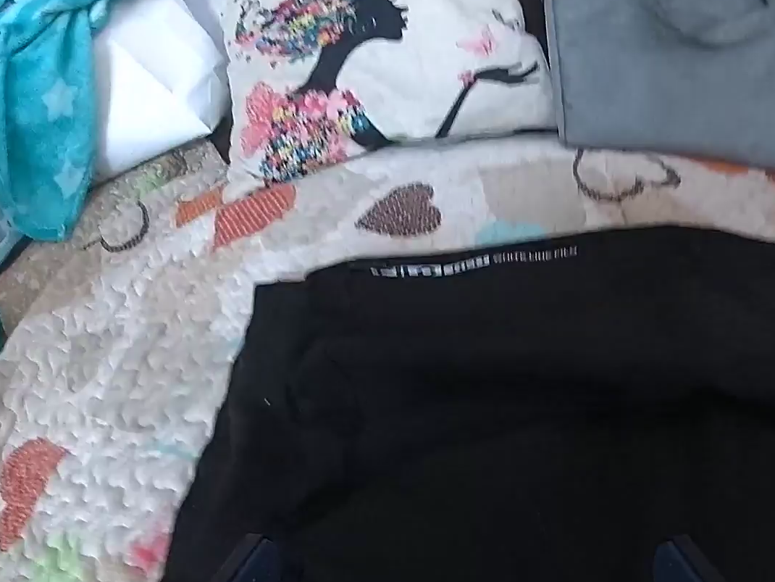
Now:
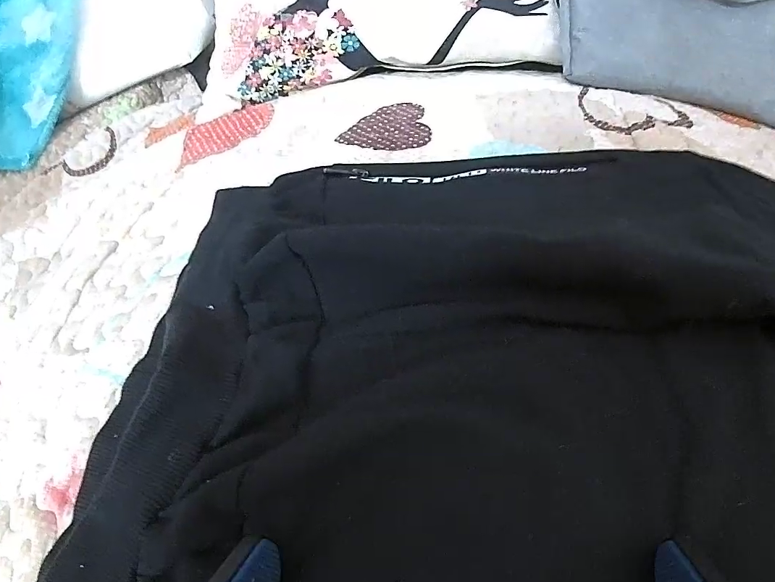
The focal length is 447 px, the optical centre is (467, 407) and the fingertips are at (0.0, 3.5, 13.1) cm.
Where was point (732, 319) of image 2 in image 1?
[710, 395]
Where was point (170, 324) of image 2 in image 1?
[235, 418]
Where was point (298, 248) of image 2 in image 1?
[336, 357]
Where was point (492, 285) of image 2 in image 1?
[502, 381]
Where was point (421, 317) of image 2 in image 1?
[442, 412]
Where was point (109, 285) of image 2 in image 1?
[164, 367]
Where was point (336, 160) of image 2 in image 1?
[358, 252]
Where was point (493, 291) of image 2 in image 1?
[503, 386]
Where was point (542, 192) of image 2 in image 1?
[541, 283]
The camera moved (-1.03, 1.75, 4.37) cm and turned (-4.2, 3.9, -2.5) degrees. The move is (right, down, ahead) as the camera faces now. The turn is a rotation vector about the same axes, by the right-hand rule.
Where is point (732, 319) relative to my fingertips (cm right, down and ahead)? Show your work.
Same point in image 1: (710, 395)
Lens distortion: too large to triangulate
Depth by eye: about 13.6 cm
Right of the camera: about 9.4 cm
Down from the camera: about -3.1 cm
From the fingertips = (right, down, depth) - fingertips = (9.4, -3.1, 13.6) - (0.0, 3.5, 13.1) = (9.4, -6.6, 0.5) cm
Would closing now pinch that exact spot? no
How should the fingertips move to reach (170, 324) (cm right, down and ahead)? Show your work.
Same point in image 1: (235, 418)
Lens distortion: too large to triangulate
Depth by eye: about 14.1 cm
Right of the camera: about -11.3 cm
Down from the camera: about -3.2 cm
From the fingertips = (right, down, depth) - fingertips = (-11.3, -3.2, 14.1) - (0.0, 3.5, 13.1) = (-11.3, -6.7, 1.0) cm
Would closing now pinch that exact spot? no
